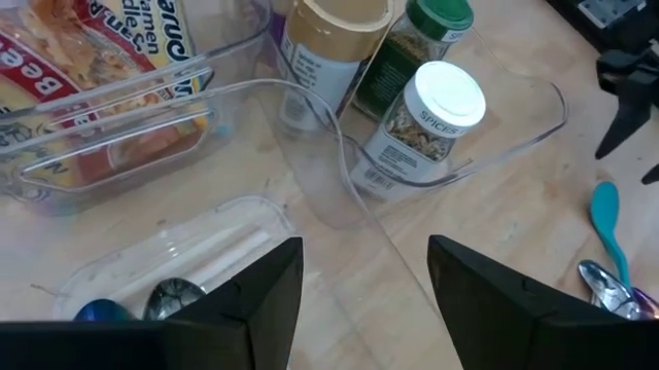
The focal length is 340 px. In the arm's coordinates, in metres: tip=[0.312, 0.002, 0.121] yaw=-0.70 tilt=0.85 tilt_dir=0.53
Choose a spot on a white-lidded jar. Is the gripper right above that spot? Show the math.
White-lidded jar: at (427, 114)
Going straight down, the gripper lands at: (279, 296)
Error right in the picture ≈ 0.049 m
Error up in the picture ≈ 0.080 m
Picture right, in the arm's axes = (cos(yaw), sin(yaw)) = (cos(-0.70), sin(-0.70)) = (0.765, -0.644)
Picture up, in the arm's axes = (-sin(yaw), cos(yaw)) = (0.644, 0.765)
Move = error right × picture right + error up × picture up = 0.049 × (0.765, -0.644) + 0.080 × (0.644, 0.765) = (0.089, 0.030) m
New position = tip + move = (0.312, 0.002) + (0.089, 0.030) = (0.401, 0.032) m
Distance to move = √(0.089² + 0.030²) = 0.094 m
Lined up (within 0.02 m)? 0.094 ≥ 0.02, so no
